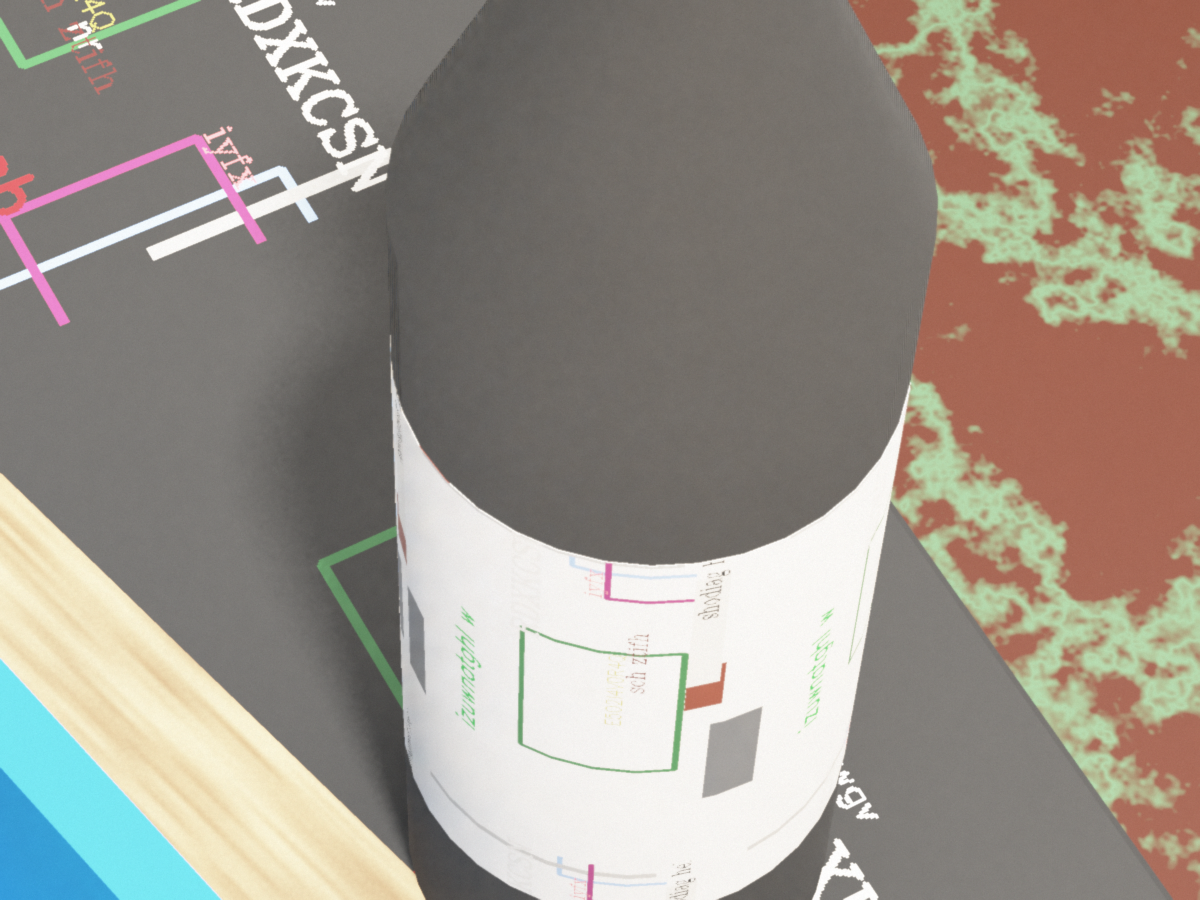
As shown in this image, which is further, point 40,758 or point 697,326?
point 40,758

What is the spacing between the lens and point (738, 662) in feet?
1.708

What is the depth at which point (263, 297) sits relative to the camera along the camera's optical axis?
0.702 meters

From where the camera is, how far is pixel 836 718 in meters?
0.567

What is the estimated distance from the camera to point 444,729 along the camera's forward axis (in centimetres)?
56.3

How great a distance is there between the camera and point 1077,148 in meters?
1.804

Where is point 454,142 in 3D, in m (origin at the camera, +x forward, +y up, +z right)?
(0.462, 0.040, -0.019)

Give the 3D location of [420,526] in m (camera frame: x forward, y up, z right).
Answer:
(0.521, -0.011, -0.027)

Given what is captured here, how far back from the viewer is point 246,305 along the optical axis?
701 mm

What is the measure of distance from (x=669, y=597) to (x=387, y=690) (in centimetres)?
16.2

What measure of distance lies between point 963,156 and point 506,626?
4.292 ft

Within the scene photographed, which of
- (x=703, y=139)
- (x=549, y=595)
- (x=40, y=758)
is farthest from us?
(x=40, y=758)

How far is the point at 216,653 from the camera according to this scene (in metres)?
0.657

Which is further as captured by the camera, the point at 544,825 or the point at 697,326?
the point at 544,825

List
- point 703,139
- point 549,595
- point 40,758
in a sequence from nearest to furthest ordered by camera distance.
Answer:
1. point 703,139
2. point 549,595
3. point 40,758

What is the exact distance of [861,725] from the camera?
65.2 centimetres

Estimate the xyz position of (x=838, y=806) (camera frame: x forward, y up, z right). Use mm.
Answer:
(642, -65, 43)

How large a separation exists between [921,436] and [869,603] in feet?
3.788

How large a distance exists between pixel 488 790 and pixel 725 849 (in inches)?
1.59

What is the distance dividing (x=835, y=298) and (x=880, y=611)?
211 millimetres

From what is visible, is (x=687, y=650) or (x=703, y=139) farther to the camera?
(x=687, y=650)

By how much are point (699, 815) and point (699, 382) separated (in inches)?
4.67

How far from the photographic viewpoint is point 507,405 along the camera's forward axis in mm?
471
